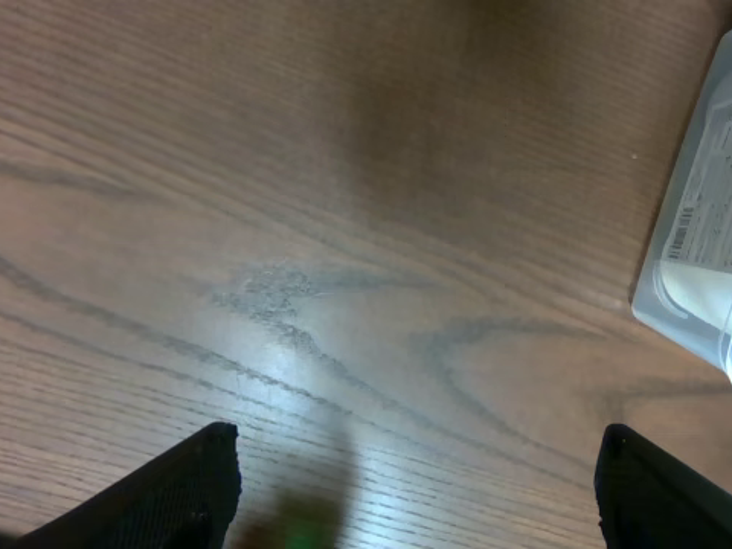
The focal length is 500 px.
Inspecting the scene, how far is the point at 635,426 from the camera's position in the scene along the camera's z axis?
277 millimetres

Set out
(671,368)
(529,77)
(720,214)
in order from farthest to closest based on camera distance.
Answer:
1. (671,368)
2. (529,77)
3. (720,214)

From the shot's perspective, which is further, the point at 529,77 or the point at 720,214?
the point at 529,77

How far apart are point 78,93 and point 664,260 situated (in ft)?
0.97

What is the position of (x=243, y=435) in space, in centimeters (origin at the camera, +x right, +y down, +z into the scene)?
(-6.6, 8.7, 27.6)

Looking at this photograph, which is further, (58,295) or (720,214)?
(58,295)

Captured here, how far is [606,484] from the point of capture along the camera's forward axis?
87mm

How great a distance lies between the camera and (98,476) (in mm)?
280

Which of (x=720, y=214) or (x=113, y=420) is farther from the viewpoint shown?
(x=113, y=420)

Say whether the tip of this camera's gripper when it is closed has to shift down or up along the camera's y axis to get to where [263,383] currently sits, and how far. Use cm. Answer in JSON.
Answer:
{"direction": "down", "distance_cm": 2.4}

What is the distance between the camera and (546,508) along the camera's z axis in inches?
11.18

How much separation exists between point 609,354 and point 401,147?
164 millimetres

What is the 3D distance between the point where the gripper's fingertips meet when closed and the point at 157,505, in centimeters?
4.4

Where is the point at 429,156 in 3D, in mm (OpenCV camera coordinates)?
(33, -61, 255)

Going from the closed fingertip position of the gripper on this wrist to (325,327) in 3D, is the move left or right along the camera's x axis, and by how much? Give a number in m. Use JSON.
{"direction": "left", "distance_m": 0.029}

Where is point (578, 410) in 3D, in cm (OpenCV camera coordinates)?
(12.3, 7.9, 27.5)

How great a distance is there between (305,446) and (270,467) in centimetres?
2.3

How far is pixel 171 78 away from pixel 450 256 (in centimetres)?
16.3

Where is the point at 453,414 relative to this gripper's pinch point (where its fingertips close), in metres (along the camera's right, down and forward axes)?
(0.041, 0.044, 0.180)

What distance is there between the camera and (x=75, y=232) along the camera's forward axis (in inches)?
10.24

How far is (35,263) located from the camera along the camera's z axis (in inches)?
10.34

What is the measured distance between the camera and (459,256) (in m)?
0.26

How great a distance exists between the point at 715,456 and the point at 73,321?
0.37 m

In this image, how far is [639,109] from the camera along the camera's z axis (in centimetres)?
25.1

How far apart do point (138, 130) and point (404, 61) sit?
135 millimetres

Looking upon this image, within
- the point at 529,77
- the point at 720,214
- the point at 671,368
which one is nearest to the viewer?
the point at 720,214

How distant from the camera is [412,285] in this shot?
264 millimetres
